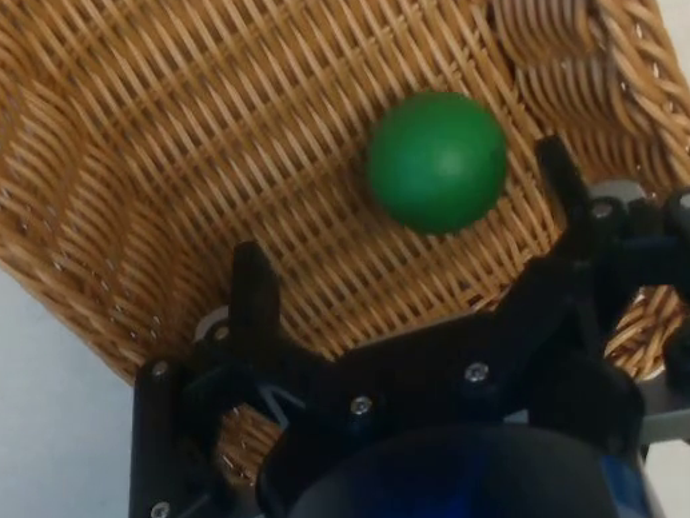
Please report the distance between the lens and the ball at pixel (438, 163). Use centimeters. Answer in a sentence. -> The distance between the lens and the ball at pixel (438, 163) is 24.9 centimeters.
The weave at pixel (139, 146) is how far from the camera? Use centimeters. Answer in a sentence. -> Seen from the camera, the weave at pixel (139, 146) lies at a depth of 27.4 centimeters.
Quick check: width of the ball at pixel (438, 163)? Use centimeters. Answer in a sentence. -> To fit around the ball at pixel (438, 163), the fingers should spread 4.4 centimeters.
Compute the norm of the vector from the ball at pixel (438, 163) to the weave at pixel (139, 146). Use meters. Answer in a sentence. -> The estimated distance from the weave at pixel (139, 146) to the ball at pixel (438, 163) is 0.100 meters.
